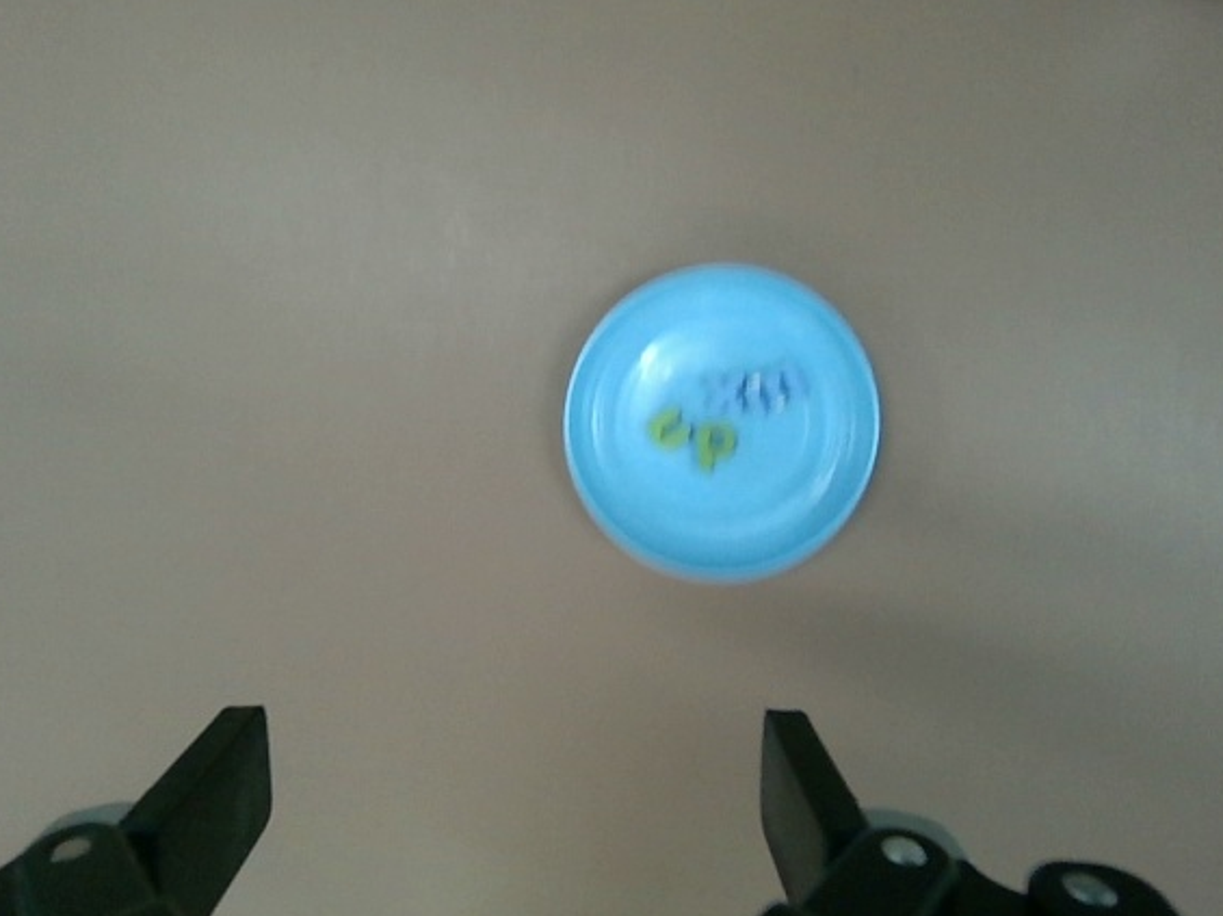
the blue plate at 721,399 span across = 0.199 m
